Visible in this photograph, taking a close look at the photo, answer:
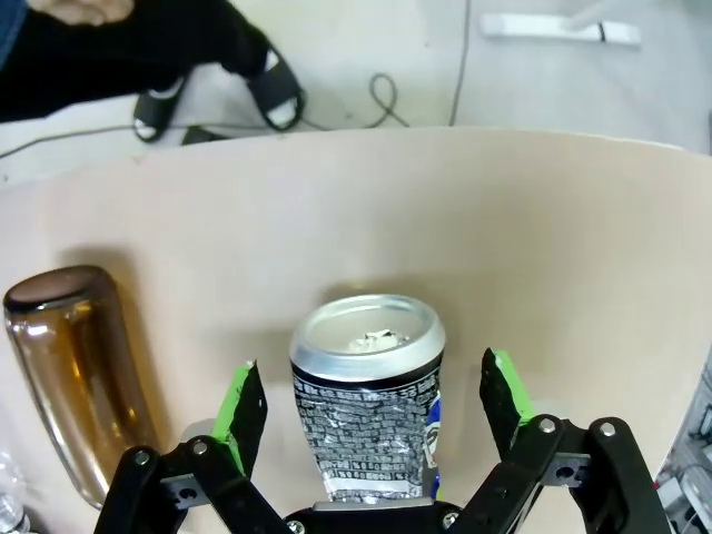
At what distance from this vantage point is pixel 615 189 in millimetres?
130

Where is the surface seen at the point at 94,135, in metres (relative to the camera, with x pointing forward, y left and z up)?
(0.963, 0.765, 0.408)

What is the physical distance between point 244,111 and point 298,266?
3.162ft

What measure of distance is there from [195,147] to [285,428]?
12.7 cm

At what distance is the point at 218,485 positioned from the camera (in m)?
0.081

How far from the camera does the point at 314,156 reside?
13.7cm

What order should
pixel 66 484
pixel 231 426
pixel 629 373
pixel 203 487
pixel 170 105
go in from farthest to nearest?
pixel 170 105, pixel 66 484, pixel 629 373, pixel 231 426, pixel 203 487

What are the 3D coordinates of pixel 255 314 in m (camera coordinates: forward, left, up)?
(0.158, 0.040, -0.016)

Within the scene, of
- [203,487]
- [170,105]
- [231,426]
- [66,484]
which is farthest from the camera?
[170,105]

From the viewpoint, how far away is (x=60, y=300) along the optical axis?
0.124 m

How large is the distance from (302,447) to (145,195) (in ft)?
0.433

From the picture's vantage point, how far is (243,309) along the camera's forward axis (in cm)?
15.8

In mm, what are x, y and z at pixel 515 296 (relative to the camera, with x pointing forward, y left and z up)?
(147, -61, -8)

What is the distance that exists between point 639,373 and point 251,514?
0.568 feet

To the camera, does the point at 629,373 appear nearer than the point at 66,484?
Yes

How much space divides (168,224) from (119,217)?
2.5 cm

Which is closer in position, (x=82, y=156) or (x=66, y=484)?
(x=66, y=484)

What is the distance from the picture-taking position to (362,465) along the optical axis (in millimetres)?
130

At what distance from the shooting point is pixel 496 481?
0.250 feet

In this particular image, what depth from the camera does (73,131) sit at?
961 millimetres

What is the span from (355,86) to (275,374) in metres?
0.956

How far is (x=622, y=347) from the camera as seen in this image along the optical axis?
150mm

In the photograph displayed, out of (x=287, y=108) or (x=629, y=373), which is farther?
(x=287, y=108)
